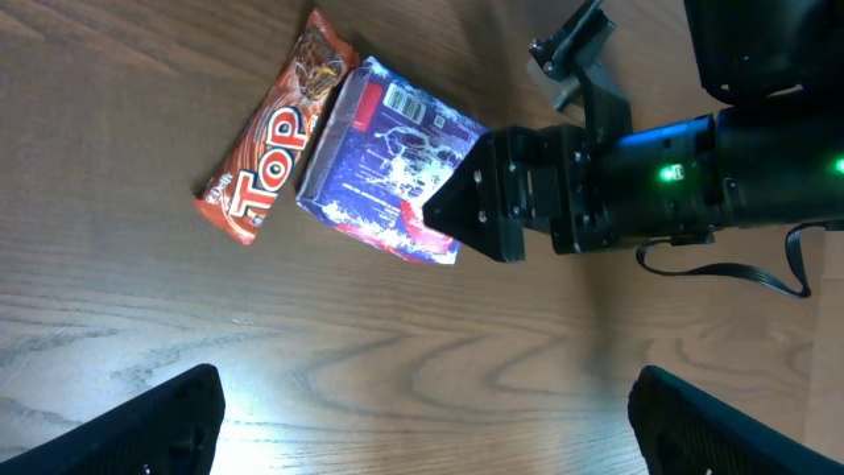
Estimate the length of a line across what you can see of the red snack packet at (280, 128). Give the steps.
True span ≈ 17.0 cm
Edges: (220, 226), (338, 37)
Span in the image = √((338 - 220)² + (226 - 37)²) = 223 px
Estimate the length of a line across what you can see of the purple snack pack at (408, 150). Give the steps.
True span ≈ 12.4 cm
Edges: (368, 243), (433, 96)
Span in the image = √((433 - 368)² + (243 - 96)²) = 161 px
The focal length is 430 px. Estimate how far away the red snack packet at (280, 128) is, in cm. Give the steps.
Distance from the camera = focal length · true span / span in the image = 430 · 17.0 / 223 = 32.8 cm
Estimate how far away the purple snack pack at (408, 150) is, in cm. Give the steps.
Distance from the camera = focal length · true span / span in the image = 430 · 12.4 / 161 = 33.1 cm
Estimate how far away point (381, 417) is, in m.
0.385
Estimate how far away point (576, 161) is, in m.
0.216
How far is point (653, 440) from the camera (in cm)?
8.5
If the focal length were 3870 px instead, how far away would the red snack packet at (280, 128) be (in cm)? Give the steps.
Distance from the camera = focal length · true span / span in the image = 3870 · 17.0 / 223 = 295.0 cm
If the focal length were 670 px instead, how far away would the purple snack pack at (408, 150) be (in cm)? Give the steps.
Distance from the camera = focal length · true span / span in the image = 670 · 12.4 / 161 = 51.6 cm
